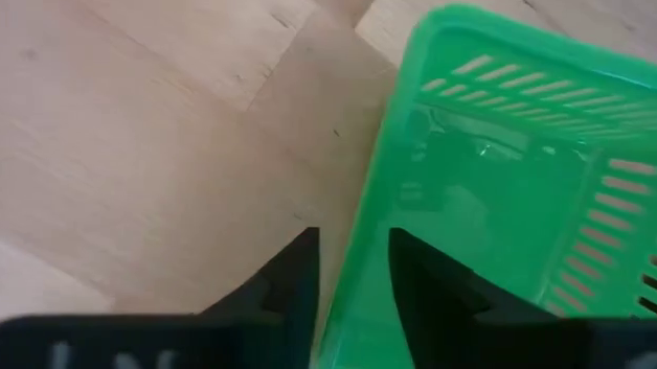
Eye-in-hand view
[INFO] point x=14, y=81 depth (from camera): 113 millimetres
[INFO] dist point x=290, y=185 to point x=148, y=203: 54 millimetres
[INFO] point x=148, y=203 depth: 128 millimetres
[INFO] camera-to-point x=290, y=185 distance: 127 millimetres
